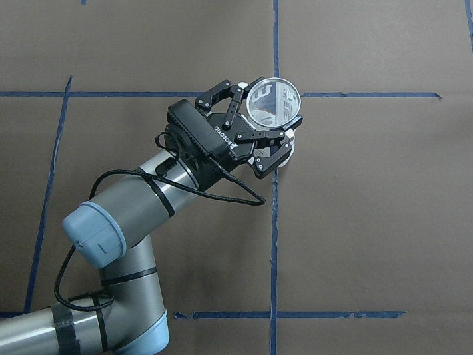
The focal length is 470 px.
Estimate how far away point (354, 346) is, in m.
0.741
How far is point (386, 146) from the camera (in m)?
0.860
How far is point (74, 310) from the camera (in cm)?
58.8
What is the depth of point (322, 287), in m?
0.771
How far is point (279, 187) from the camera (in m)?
0.829
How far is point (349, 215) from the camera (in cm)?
81.8
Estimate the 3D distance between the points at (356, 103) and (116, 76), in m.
0.467
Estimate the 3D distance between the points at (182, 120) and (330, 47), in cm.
48.4
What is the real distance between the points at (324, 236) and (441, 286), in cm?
20.9
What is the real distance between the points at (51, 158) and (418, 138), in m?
0.672
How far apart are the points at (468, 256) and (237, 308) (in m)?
0.398
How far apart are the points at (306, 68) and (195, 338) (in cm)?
52.8
